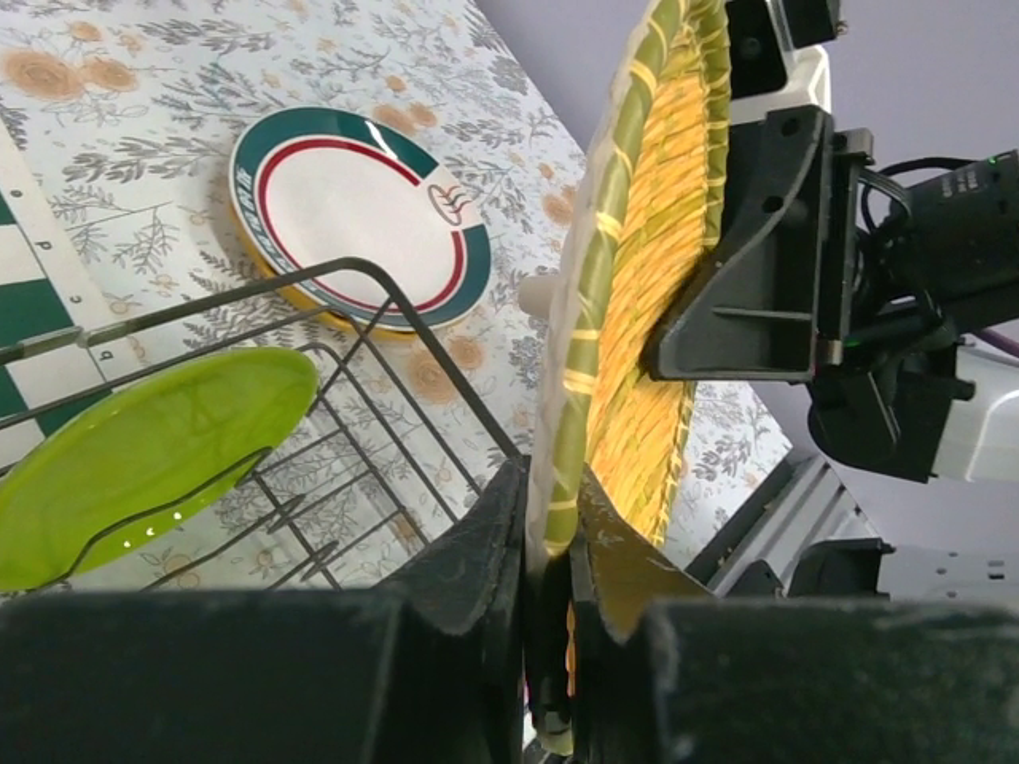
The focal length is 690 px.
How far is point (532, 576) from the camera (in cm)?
9.7
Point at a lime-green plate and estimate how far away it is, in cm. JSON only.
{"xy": [134, 462], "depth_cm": 26.7}
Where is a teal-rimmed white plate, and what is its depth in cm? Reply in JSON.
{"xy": [357, 215], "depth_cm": 51.7}
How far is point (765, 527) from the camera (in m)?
0.657
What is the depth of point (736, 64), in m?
0.275
